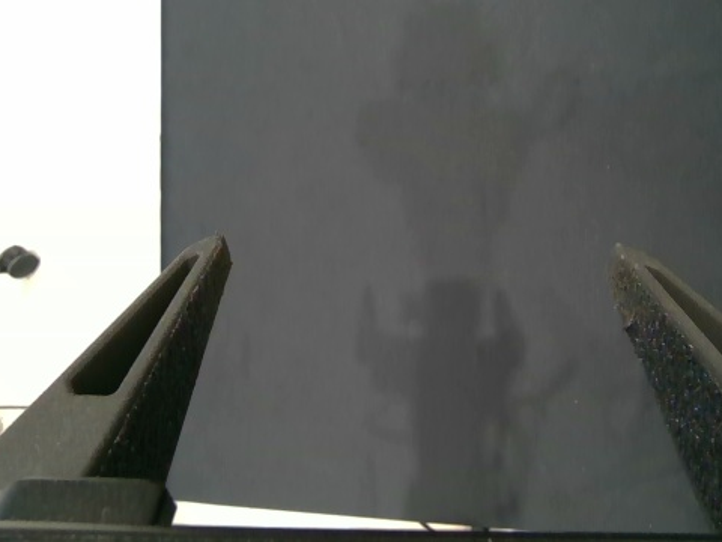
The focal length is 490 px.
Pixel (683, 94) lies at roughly 14.6 in from the camera.
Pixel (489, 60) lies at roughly 15.6 in from the camera.
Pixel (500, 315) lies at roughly 15.8 in from the camera.
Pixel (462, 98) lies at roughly 15.8 in from the camera.
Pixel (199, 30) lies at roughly 17.4 in from the camera.
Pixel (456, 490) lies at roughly 16.1 in from the camera.
